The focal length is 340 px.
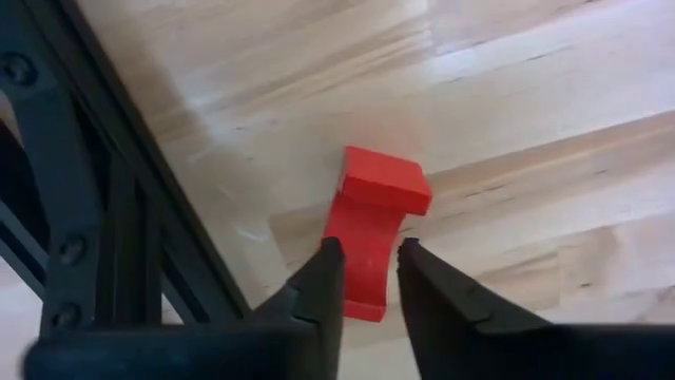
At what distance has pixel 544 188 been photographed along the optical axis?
14.1cm

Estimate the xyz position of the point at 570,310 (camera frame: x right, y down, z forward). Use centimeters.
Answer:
(11.6, 5.9, 17.1)

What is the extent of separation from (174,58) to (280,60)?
3.9 centimetres

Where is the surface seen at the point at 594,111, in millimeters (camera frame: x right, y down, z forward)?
(95, -31, 126)

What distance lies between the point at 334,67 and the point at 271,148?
40 mm

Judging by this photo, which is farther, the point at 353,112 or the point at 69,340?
the point at 353,112

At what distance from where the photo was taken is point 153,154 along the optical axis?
0.437 ft

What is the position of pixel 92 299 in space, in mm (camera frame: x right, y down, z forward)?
(-70, 30, 95)

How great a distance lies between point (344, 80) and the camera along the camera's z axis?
0.410ft

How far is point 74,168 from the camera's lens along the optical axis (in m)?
0.101

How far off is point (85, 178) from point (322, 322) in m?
0.088

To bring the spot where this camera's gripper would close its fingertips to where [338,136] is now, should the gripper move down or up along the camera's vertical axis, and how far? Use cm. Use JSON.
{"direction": "up", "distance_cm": 4.1}

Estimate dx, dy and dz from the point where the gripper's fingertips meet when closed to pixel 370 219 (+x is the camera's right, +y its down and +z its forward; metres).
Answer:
(0.000, -0.010, 0.006)

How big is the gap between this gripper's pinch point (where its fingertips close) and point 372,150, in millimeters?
45

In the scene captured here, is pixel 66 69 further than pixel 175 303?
No

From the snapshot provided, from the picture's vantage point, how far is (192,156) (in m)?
0.141

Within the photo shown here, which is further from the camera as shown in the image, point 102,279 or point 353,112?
point 353,112

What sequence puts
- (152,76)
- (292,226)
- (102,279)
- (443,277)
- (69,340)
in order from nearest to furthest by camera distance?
1. (69,340)
2. (443,277)
3. (102,279)
4. (152,76)
5. (292,226)

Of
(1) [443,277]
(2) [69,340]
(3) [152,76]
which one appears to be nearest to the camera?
(2) [69,340]

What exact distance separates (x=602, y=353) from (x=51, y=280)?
128mm

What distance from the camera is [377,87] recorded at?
0.412 feet

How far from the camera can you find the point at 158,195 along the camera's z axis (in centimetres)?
12.8

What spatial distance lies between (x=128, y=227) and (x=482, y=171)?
0.435 feet

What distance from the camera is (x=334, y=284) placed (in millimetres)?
76

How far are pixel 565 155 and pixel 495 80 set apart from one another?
4.4cm

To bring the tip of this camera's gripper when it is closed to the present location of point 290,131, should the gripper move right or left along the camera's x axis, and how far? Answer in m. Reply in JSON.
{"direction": "left", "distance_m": 0.030}

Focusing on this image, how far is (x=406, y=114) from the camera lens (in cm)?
13.0
